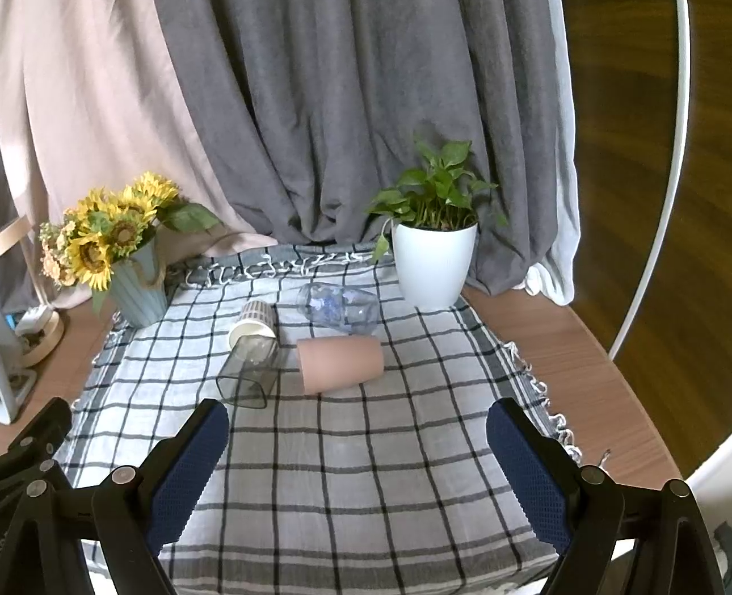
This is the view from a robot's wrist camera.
Determine whether the spot at pixel 260,239 or the spot at pixel 326,323 is closer to the camera.
The spot at pixel 326,323.
Determine whether the spot at pixel 405,87 or the spot at pixel 513,390 is closer to the camera.
The spot at pixel 513,390.
Determine whether the spot at pixel 559,416 or the spot at pixel 432,137 is closer to the camera.
The spot at pixel 559,416.
